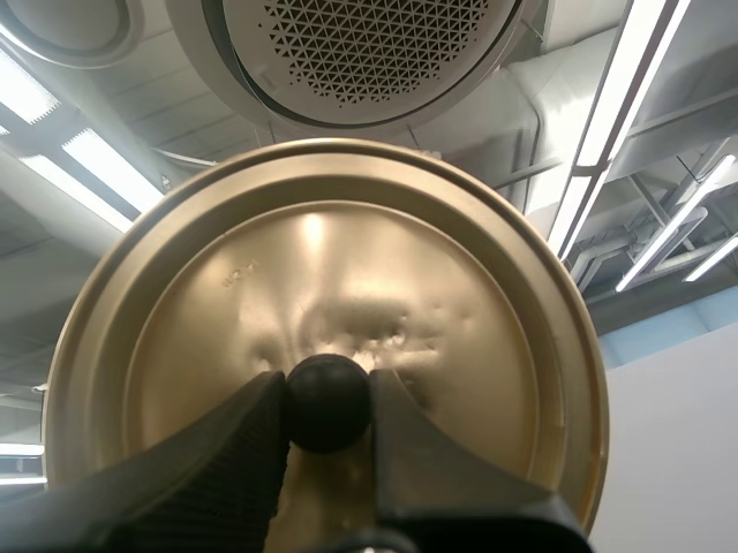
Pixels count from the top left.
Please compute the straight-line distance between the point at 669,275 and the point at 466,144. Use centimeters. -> Approx. 266.7 centimeters
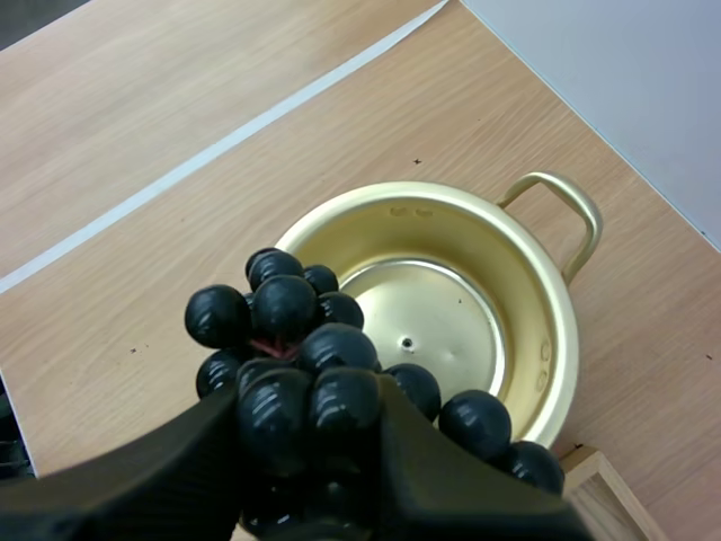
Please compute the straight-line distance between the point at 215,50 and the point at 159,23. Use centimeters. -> Approx. 6.7 centimeters
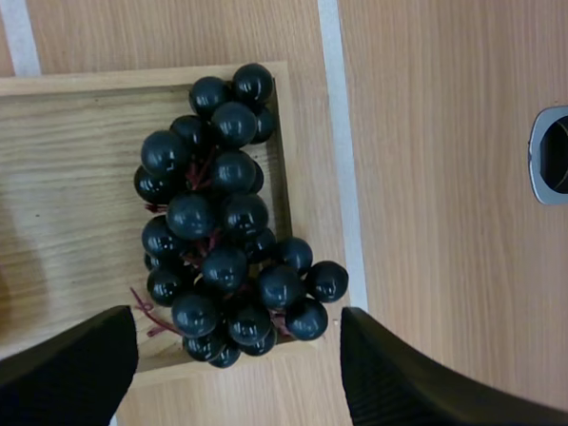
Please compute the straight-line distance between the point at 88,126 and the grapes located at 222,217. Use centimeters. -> Approx. 9.5 centimeters
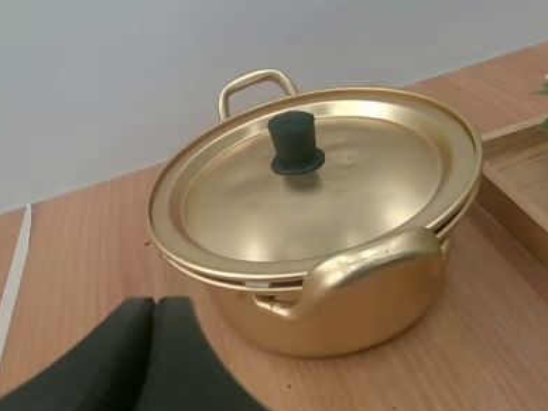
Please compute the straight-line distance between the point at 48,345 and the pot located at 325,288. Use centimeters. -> Approx. 20.9 centimeters
